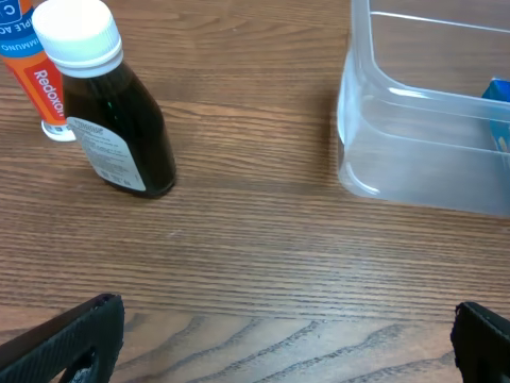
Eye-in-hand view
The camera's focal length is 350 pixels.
<question>In a selfie-style mirrored version of this photo, is the orange tube seen at 14,53 on the left side?</question>
<answer>No.</answer>
<question>To move the orange tube seen at 14,53 off the picture by the shortest route, should it be slid left or right?</question>
<answer>Left.</answer>
